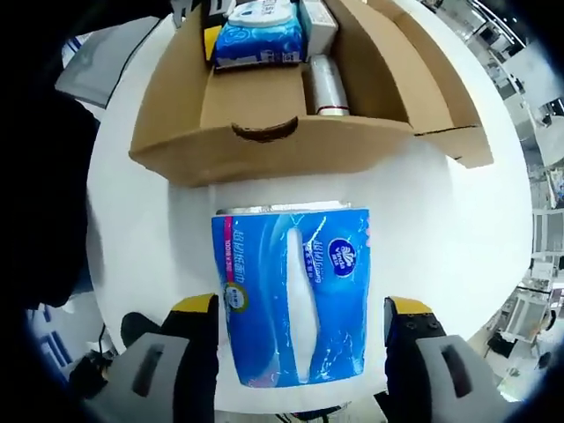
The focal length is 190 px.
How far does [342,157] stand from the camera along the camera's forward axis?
115mm

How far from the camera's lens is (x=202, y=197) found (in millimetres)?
152

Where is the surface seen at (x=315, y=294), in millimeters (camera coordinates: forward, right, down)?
(96, 10, 43)

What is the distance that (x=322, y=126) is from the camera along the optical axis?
75 mm

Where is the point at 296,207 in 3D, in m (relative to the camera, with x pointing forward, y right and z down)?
(0.159, 0.000, -0.007)

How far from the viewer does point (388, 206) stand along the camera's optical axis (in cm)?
16.7

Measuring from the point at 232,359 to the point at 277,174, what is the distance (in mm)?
195

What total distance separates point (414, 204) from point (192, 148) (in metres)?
0.202

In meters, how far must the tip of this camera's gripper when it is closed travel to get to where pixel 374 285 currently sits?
0.076

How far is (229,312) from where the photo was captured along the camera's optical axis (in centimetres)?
9.5

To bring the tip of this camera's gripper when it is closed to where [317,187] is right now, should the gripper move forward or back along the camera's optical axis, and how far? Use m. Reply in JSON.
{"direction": "forward", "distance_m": 0.034}

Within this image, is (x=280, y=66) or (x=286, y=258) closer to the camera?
(x=286, y=258)

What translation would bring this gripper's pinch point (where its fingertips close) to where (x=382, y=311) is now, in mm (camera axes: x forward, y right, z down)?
(36, 80, 46)

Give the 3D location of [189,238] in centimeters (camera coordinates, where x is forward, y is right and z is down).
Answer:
(15.0, -9.9, 2.0)

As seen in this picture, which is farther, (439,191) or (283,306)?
(439,191)

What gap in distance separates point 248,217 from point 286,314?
5.7 centimetres

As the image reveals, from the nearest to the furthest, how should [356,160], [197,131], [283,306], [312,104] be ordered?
[197,131], [283,306], [356,160], [312,104]

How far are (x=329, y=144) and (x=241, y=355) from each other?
14.0 cm

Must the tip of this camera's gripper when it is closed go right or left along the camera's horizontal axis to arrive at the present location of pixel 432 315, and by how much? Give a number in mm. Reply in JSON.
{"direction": "right", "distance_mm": 59}

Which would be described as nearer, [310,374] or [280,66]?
[310,374]

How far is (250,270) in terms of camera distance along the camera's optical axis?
3.68 inches

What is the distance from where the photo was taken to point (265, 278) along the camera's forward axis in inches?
3.66

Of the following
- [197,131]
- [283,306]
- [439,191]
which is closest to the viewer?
[197,131]

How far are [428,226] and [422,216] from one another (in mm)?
15

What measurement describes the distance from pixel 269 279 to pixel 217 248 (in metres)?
0.035

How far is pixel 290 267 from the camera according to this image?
95 millimetres

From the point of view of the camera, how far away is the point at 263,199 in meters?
0.157
